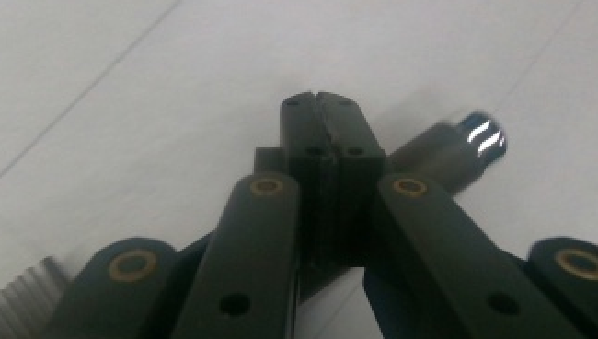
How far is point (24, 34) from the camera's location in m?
0.10

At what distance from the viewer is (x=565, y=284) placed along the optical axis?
2.35 inches

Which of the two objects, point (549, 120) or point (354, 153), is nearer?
point (354, 153)

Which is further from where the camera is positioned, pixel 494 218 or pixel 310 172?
pixel 494 218

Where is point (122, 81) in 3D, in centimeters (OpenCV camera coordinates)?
(-4.8, -2.4, 10.8)

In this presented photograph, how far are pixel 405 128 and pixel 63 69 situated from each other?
0.322ft

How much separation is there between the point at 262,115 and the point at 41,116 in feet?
0.19

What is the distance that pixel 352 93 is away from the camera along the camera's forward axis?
11.9 cm

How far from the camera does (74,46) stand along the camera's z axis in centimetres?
10.6

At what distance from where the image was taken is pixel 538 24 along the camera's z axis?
0.432 feet

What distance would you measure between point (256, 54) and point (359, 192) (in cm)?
5.5

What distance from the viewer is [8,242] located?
10.1cm

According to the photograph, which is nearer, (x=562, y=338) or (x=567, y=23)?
(x=562, y=338)

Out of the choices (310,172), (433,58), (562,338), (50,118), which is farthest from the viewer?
(433,58)

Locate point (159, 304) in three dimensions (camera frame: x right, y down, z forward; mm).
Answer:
(-20, 19, 57)

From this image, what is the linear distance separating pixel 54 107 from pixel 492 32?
13.2 cm

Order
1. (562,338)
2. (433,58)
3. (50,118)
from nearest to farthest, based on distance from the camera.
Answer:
(562,338)
(50,118)
(433,58)

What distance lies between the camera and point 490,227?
12.6 centimetres

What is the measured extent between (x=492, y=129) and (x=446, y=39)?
0.04m

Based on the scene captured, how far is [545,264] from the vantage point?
0.06m

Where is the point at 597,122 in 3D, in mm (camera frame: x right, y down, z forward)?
(99, -16, 134)

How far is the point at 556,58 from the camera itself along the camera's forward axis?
0.13 m

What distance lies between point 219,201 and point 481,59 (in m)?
0.09
